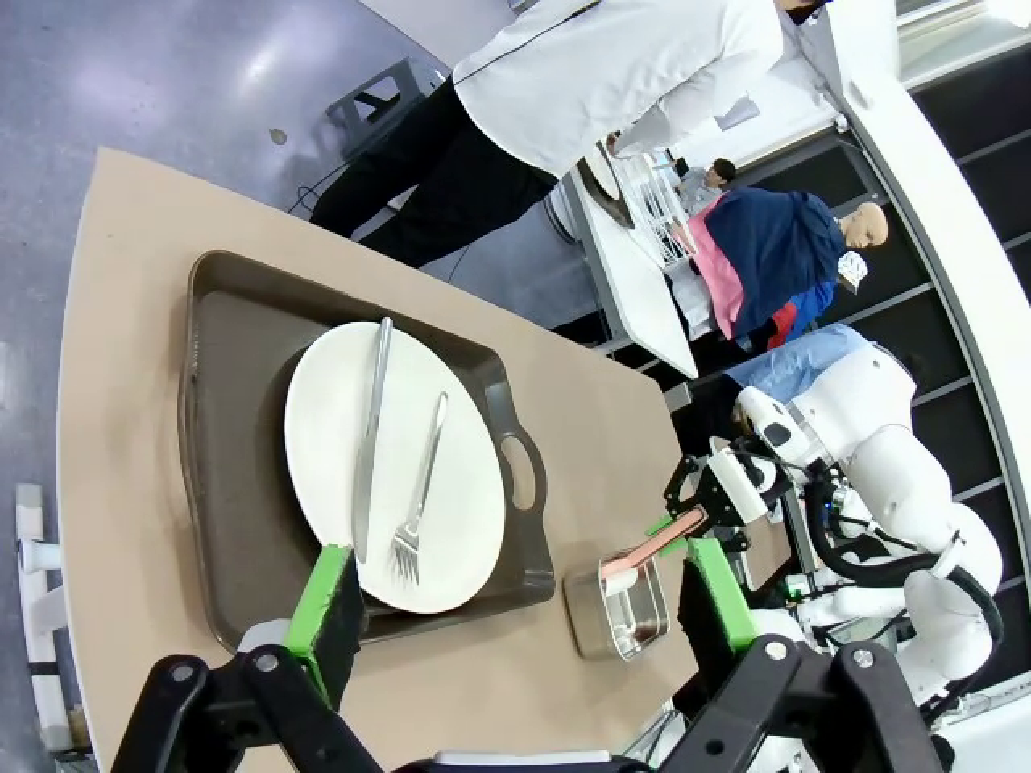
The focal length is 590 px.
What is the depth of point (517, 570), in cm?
59.1
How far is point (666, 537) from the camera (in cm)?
65.6
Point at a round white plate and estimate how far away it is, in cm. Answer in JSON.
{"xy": [340, 437], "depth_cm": 44.4}
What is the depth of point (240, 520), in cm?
35.6
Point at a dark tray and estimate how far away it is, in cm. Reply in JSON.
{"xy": [227, 467], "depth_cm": 36.2}
